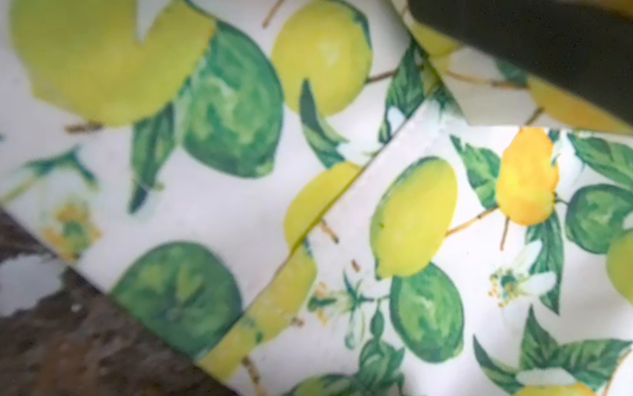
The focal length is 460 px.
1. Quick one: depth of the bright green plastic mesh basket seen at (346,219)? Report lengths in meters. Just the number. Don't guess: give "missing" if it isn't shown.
missing
2. I'd like to know the distance between pixel (320,258) and the lemon skirt seen at (467,259). Report lengths in meters. Just the number. Don't guess: give "missing" if it isn't shown.
0.037
